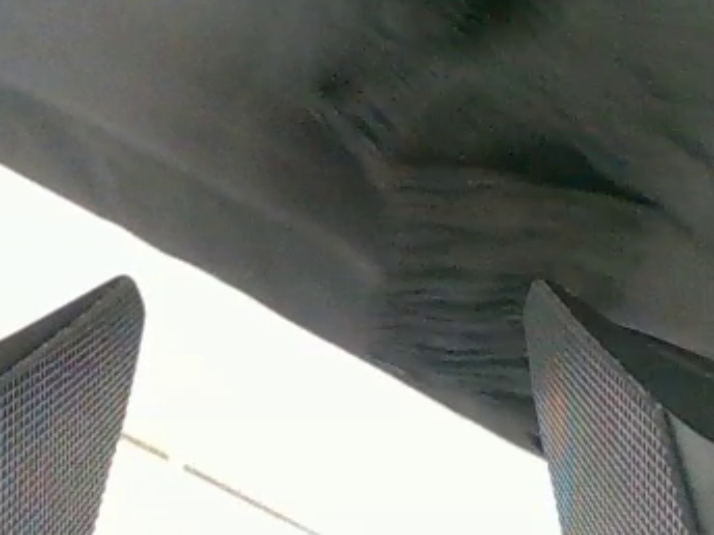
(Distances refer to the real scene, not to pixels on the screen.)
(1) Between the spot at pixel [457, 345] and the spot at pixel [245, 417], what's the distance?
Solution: I'd say 3.5 inches.
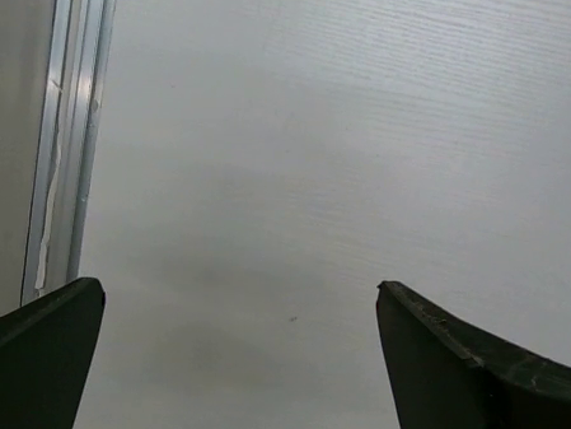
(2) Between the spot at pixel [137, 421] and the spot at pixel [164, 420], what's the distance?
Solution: I'd say 0.8 inches.
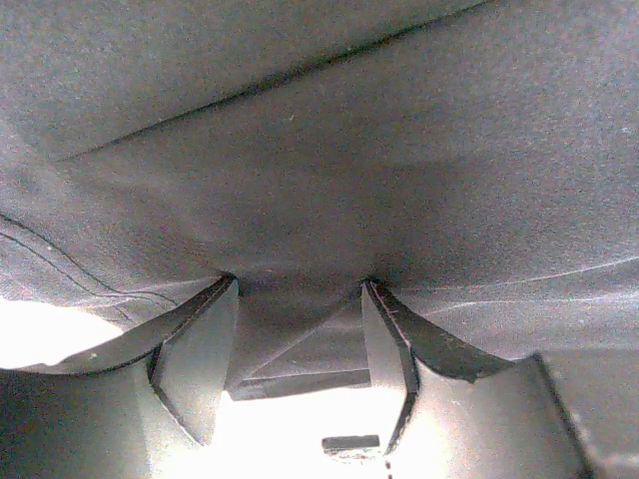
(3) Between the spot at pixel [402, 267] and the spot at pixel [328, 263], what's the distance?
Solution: I'd say 1.0 inches.
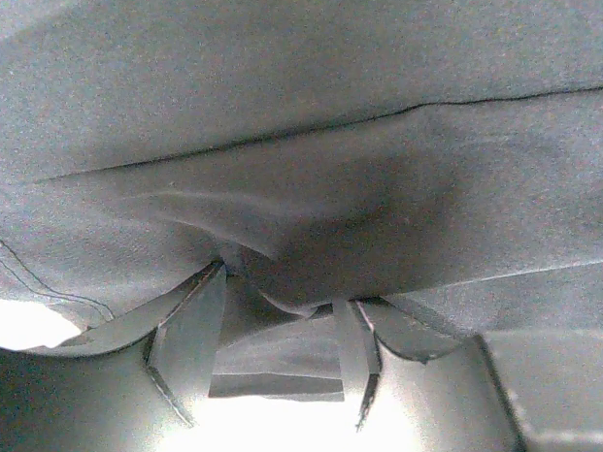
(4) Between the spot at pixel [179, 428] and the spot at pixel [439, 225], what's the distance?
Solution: I'd say 3.5 inches.
